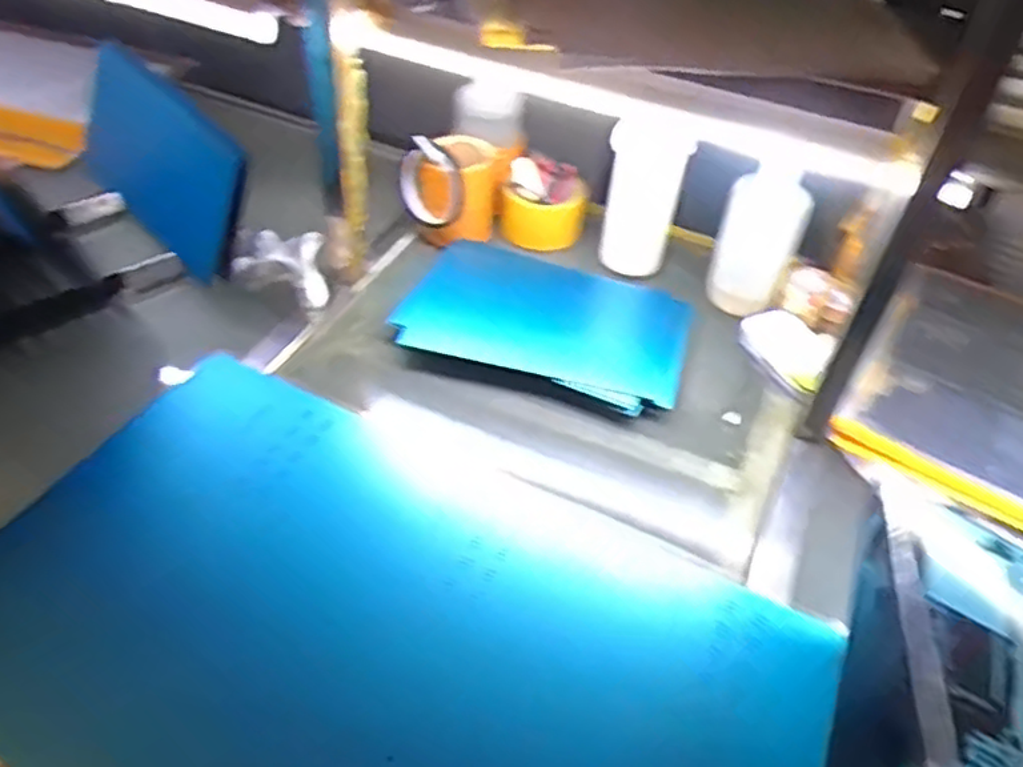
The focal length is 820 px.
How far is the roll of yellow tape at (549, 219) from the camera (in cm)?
96.8
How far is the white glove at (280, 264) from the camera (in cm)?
80.6
